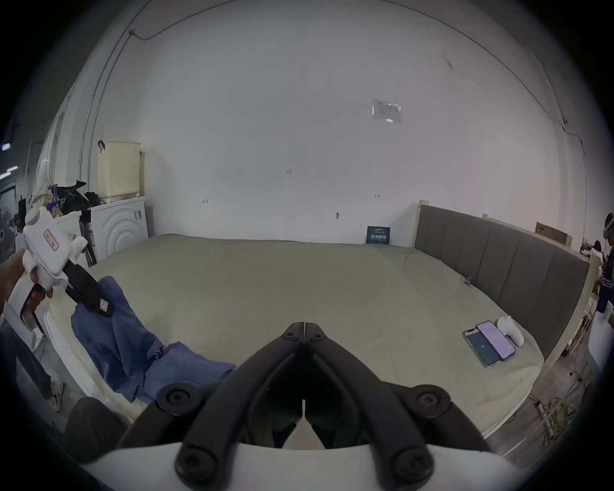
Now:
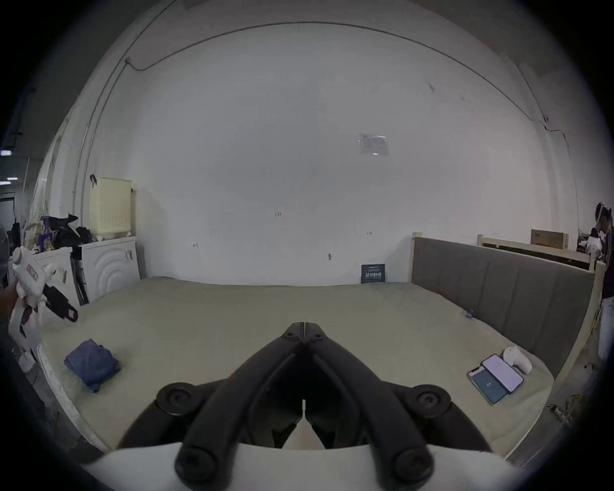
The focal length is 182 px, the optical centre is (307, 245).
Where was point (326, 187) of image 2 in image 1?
[337, 148]
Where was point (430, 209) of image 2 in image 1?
[438, 181]
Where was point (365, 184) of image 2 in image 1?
[375, 148]
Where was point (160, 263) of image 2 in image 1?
[169, 220]
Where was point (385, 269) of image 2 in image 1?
[390, 232]
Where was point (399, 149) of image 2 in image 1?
[412, 119]
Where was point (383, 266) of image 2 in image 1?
[388, 229]
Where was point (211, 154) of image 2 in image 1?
[223, 113]
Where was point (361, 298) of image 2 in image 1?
[366, 256]
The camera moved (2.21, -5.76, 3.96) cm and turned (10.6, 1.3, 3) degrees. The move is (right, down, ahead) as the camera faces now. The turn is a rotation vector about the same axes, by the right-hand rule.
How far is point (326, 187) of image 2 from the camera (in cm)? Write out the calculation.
Same point in image 1: (337, 148)
Lens distortion: too large to triangulate
Depth by eye ≈ 114.0 cm
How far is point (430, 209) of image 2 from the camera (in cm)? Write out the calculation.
Same point in image 1: (438, 181)
Lens distortion: too large to triangulate
Depth by eye ≈ 114.5 cm
